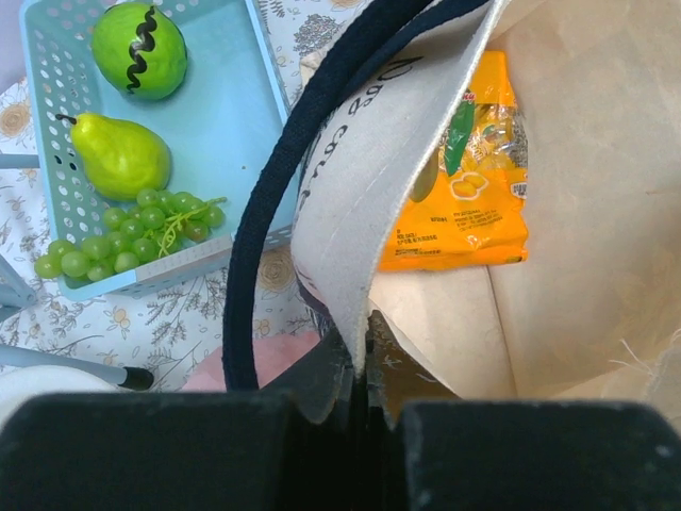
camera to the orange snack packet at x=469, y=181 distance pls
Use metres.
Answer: 0.341 meters
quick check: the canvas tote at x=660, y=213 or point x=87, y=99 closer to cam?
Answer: the canvas tote at x=660, y=213
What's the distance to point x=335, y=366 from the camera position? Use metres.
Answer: 0.094 meters
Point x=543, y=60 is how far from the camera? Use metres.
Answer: 0.335 meters
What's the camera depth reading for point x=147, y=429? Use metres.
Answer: 0.033 meters
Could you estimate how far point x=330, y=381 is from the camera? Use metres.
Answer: 0.085 meters
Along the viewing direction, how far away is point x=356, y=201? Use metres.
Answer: 0.108 meters
